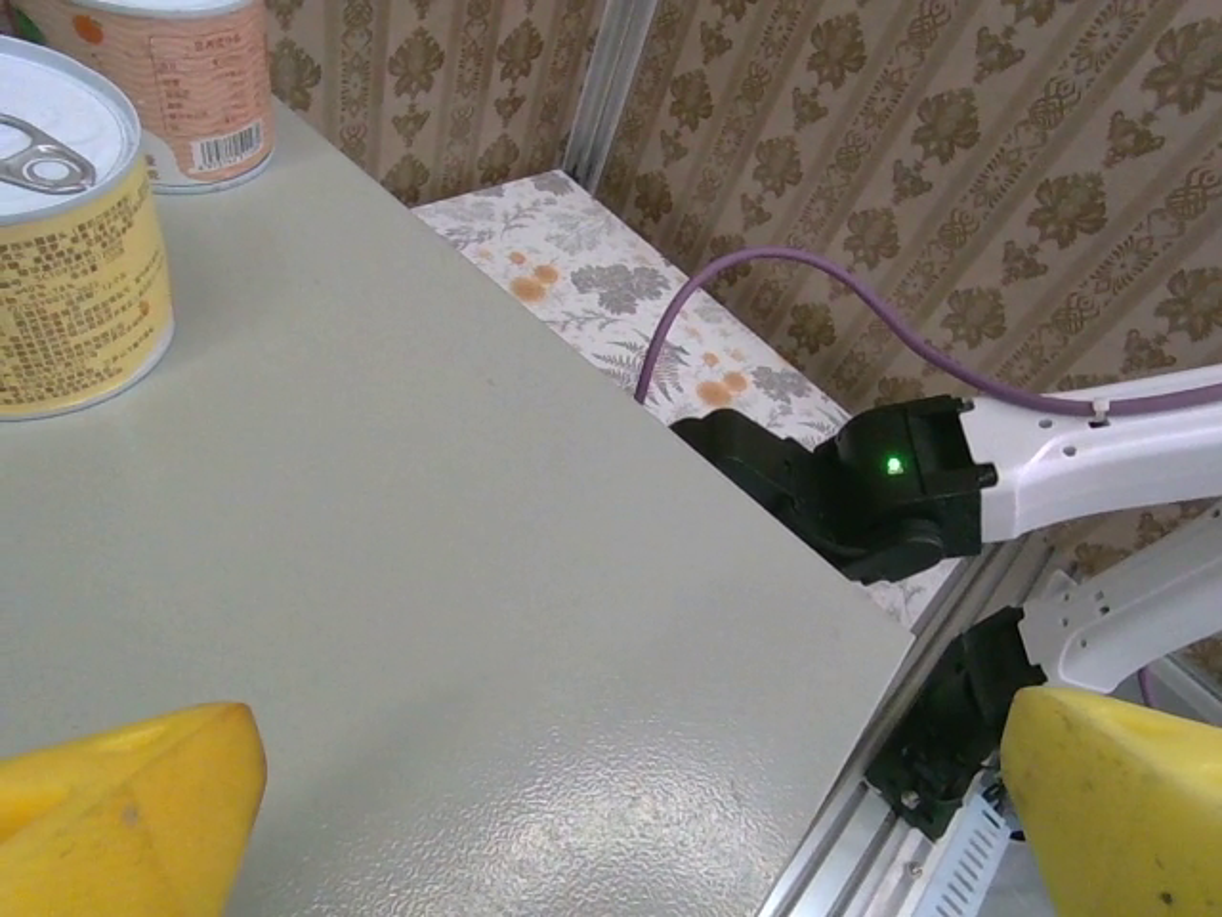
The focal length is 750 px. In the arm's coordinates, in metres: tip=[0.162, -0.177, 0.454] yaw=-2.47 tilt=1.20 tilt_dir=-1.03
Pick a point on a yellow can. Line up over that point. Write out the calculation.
Yellow can: pixel (86, 319)
Where the gripper would land: (502, 891)
Gap right in the image ≈ -0.121 m
Gap up in the image ≈ 0.113 m
Image right, in the arm's axes = (cos(yaw), sin(yaw)) = (cos(-2.47), sin(-2.47)) = (-0.783, -0.622)
Image up, in the arm's axes = (-sin(yaw), cos(yaw)) = (0.622, -0.783)
Move = gap right · image right + gap up · image up = -0.121 · (-0.783, -0.622) + 0.113 · (0.622, -0.783) = (0.165, -0.013) m
Target = tip + move = (0.162, -0.177) + (0.165, -0.013) = (0.327, -0.190) m
Length of the move = √(0.165² + (-0.013)²) = 0.166 m
Already lined up (within 0.02 m)? 0.166 ≥ 0.02, so no
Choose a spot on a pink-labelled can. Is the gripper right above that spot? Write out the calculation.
Pink-labelled can: pixel (188, 58)
Where the gripper would land: (502, 891)
Gap right in the image ≈ -0.130 m
Gap up in the image ≈ 0.211 m
Image right, in the arm's axes = (cos(yaw), sin(yaw)) = (cos(-2.47), sin(-2.47)) = (-0.783, -0.622)
Image up, in the arm's axes = (-sin(yaw), cos(yaw)) = (0.622, -0.783)
Move = gap right · image right + gap up · image up = -0.130 · (-0.783, -0.622) + 0.211 · (0.622, -0.783) = (0.233, -0.084) m
Target = tip + move = (0.162, -0.177) + (0.233, -0.084) = (0.395, -0.261) m
Length of the move = √(0.233² + (-0.084)²) = 0.248 m
Lined up (within 0.02 m)? 0.248 ≥ 0.02, so no
